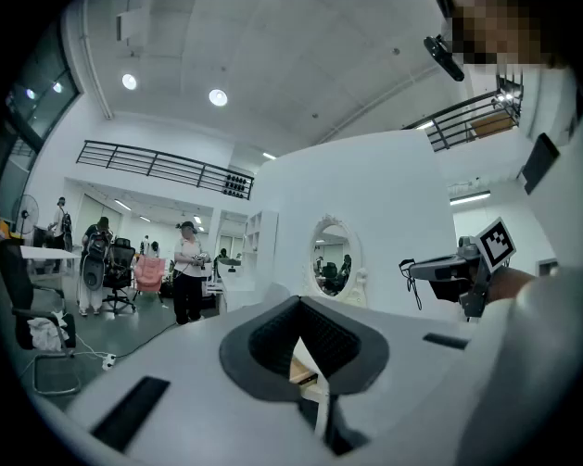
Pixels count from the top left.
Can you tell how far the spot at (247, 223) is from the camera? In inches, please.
approx. 103.2 in
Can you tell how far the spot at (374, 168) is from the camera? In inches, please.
approx. 34.2 in
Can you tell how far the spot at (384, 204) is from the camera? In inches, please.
approx. 31.0 in
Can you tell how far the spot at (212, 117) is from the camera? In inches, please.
approx. 128.8 in
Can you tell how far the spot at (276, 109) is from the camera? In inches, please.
approx. 143.0 in
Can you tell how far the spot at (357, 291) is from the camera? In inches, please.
approx. 31.5 in
